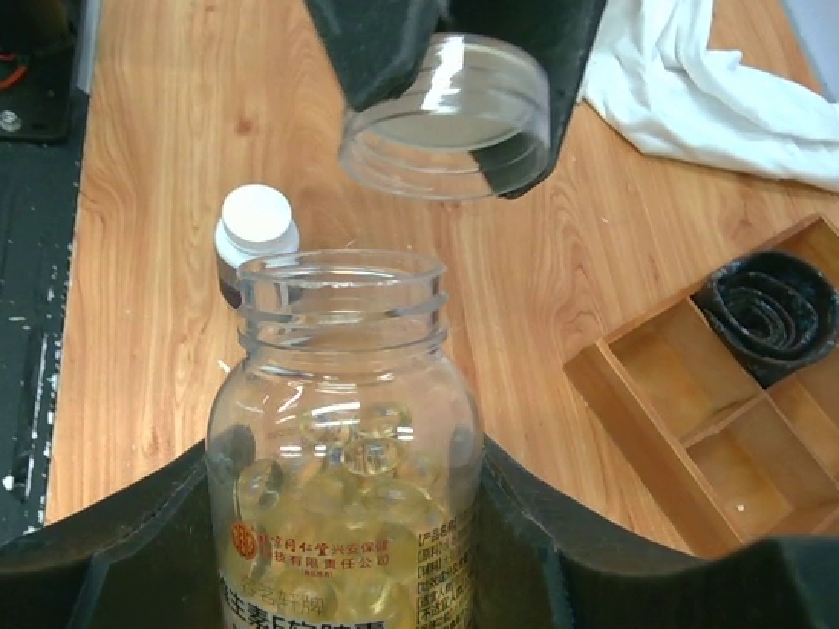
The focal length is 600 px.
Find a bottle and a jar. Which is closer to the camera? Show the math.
Bottle: at (254, 227), depth ≈ 33.2 cm
Jar: at (343, 444), depth ≈ 9.0 cm
Depths: 9.0 < 33.2
Closer to the camera: jar
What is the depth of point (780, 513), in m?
0.417
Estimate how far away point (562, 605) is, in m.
0.061
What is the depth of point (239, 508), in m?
0.095
